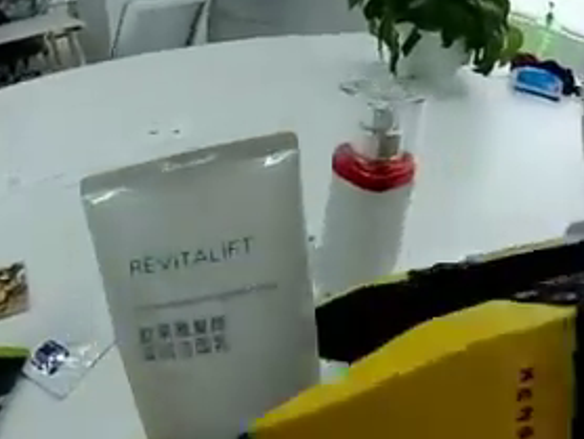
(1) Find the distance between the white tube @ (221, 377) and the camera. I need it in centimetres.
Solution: 9.2 centimetres.
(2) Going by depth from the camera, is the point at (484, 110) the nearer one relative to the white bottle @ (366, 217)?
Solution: No.
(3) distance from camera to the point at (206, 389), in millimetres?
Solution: 91 millimetres.
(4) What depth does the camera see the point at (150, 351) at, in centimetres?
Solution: 9.1 centimetres.
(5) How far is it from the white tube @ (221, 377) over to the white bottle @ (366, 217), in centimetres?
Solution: 15.4 centimetres.
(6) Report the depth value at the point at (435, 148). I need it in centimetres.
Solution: 59.9 centimetres.
